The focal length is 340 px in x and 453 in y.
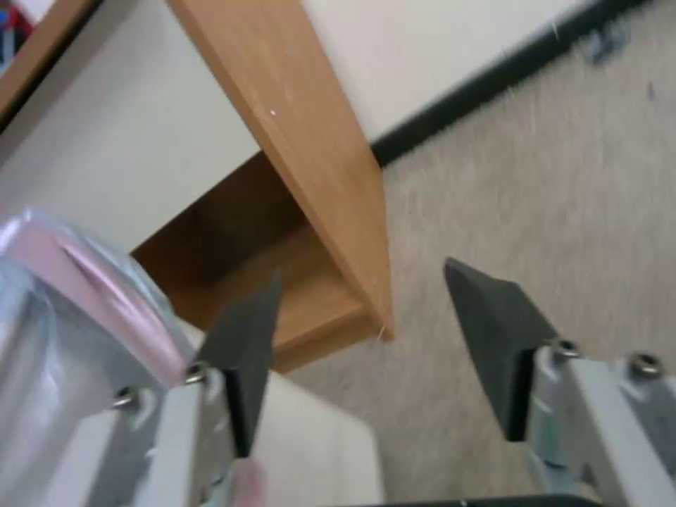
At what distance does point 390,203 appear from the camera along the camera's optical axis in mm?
685

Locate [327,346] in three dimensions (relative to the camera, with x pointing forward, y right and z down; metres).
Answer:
(0.547, -0.018, 0.109)

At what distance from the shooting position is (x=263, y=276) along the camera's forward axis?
642mm

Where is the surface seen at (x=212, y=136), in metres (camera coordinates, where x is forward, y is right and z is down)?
(0.361, -0.133, -0.094)

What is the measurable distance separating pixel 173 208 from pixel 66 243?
0.915ft

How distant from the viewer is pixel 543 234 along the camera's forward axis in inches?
18.78

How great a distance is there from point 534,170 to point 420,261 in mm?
210

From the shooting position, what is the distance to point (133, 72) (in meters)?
0.32

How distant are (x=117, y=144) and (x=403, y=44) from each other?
50.3 centimetres

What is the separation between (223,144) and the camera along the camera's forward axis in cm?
36.7

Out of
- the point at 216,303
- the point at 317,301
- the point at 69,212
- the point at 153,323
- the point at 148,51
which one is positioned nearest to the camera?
the point at 153,323

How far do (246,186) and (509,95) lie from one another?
1.827ft

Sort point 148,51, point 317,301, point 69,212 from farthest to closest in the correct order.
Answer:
point 317,301 > point 69,212 > point 148,51

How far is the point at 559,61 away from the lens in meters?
0.64

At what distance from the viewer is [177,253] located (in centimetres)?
71.5

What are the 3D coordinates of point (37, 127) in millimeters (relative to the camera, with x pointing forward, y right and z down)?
(342, -303, -96)

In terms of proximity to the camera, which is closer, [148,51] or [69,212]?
[148,51]

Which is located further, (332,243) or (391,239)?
(391,239)

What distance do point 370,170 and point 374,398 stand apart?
0.34 m

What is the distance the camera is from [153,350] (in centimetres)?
15.2

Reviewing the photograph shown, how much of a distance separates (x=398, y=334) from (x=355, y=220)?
0.14 meters

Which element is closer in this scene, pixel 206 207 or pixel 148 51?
pixel 148 51

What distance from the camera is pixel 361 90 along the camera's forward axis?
2.284 feet
